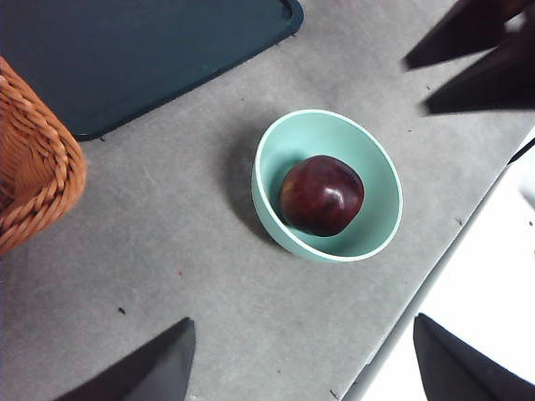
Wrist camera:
The dark tray at (104, 61) is the goal: which vertical direction on screen gets the dark maroon plum there?
Answer:
up
Tell me whether the dark tray at (104, 61) needs to go down or up in the image to reach the teal bowl at (304, 135).
Answer:
down
To end up at the dark tray at (104, 61), should the teal bowl at (304, 135) be nudged left or right?
Answer:
left
Pretend the robot grabs the dark tray at (104, 61) and brings it to the dark maroon plum. Does the gripper carry it left or right in the frame?
Answer:
right
Picture the gripper moving 6.9 in forward the way it points: would its fingertips end up past the dark tray at (104, 61)? Write 1 for yes and 0 for no.
Answer:
0
